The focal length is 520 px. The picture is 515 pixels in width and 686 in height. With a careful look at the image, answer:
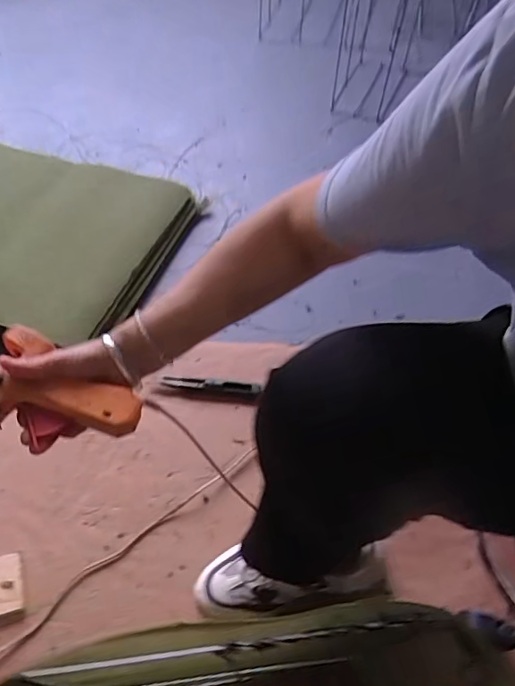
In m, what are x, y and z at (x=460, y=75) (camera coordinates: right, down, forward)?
(0.099, -0.132, 0.283)

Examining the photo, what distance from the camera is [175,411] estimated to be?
0.851 meters

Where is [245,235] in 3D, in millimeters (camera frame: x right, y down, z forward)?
(-12, -93, 468)

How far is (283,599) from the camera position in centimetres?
63.4

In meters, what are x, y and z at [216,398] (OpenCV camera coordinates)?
(-0.072, 0.095, 0.871)

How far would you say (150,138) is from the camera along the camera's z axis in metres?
1.339

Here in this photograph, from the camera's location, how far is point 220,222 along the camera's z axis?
1146 millimetres

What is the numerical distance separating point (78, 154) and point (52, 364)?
0.994 meters

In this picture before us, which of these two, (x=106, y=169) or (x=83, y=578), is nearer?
(x=83, y=578)

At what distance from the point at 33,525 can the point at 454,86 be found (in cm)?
73.9

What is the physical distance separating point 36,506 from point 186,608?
27.7cm

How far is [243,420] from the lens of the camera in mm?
849

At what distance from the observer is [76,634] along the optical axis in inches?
25.52

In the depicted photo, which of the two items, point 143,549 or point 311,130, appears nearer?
point 143,549

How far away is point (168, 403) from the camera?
0.861 meters

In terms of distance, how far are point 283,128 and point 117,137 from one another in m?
0.450

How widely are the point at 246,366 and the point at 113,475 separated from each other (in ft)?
0.954

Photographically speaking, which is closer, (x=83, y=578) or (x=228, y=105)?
(x=83, y=578)

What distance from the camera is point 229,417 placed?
85.4cm

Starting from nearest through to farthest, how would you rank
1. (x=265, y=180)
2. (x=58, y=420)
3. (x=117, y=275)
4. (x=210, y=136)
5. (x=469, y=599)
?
(x=58, y=420)
(x=469, y=599)
(x=117, y=275)
(x=265, y=180)
(x=210, y=136)

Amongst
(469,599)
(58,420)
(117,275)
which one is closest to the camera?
(58,420)

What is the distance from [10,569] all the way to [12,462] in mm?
170

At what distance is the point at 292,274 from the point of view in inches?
19.54
